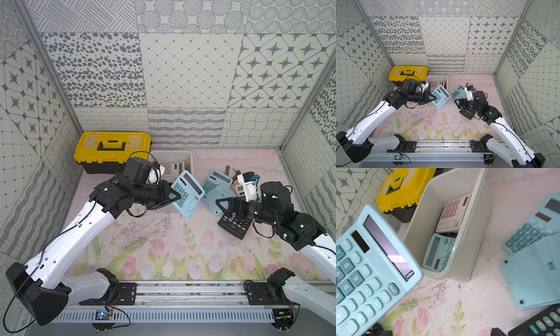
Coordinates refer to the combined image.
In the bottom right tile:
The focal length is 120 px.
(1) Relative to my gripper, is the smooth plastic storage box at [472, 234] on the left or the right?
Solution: Easy: right.
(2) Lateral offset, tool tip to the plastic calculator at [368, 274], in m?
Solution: 0.097 meters to the left to line up with the plastic calculator at [368, 274].
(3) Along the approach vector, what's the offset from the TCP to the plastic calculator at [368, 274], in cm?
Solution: 7.5 centimeters.
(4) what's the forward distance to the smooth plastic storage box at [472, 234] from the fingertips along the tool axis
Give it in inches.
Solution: Around 9.4 inches to go.
